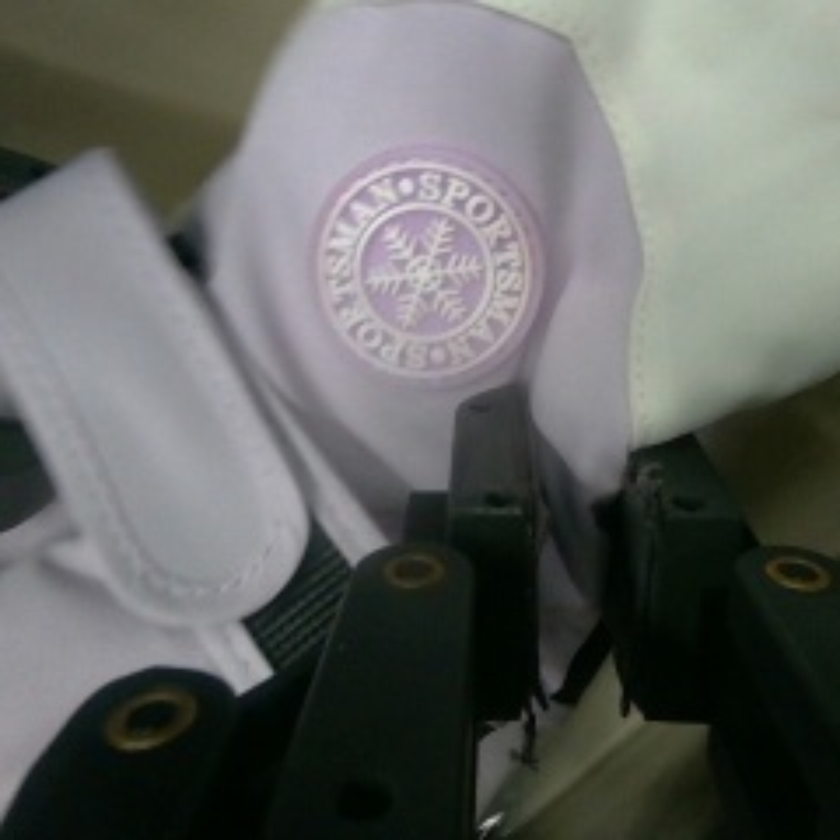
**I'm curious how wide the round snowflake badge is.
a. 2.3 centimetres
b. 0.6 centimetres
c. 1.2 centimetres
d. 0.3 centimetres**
a.

